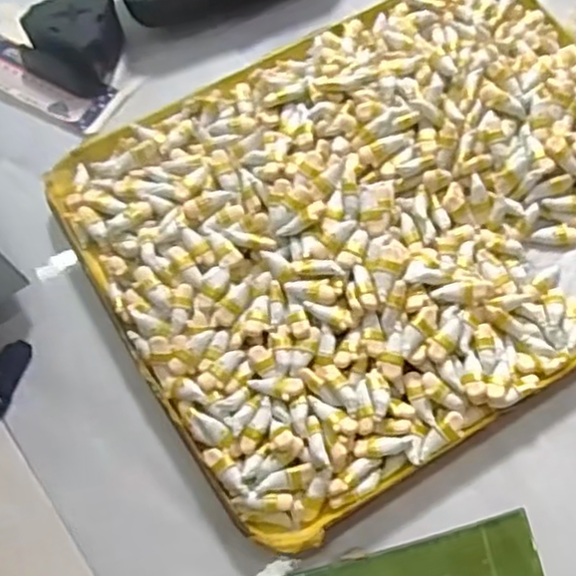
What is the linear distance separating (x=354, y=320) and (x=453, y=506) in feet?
0.27

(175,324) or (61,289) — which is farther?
(61,289)

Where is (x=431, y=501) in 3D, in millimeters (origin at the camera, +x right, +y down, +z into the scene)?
(55, 83, 258)

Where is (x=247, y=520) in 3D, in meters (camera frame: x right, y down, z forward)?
(-0.015, 0.087, 0.256)

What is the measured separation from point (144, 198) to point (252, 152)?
0.05m

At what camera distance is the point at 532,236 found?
0.968 feet

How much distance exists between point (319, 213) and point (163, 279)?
6.9 centimetres

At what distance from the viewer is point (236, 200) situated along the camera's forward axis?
1.022ft

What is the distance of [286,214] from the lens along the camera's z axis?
0.966ft

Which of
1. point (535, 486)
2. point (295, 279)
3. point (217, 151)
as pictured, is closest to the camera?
point (535, 486)

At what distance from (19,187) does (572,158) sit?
0.25 meters

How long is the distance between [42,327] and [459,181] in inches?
7.40

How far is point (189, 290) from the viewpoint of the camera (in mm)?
298

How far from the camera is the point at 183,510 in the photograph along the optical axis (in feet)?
0.88

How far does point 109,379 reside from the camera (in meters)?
0.30

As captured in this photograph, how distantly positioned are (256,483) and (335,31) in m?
0.22

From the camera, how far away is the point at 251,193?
312mm

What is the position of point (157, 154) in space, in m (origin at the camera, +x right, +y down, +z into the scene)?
(-0.055, -0.056, 0.328)

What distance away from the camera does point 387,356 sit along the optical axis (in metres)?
0.27

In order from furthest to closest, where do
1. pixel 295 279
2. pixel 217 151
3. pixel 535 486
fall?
pixel 217 151 > pixel 295 279 > pixel 535 486

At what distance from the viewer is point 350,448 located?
256 mm

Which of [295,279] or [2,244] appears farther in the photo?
[2,244]

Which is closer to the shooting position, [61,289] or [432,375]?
[432,375]
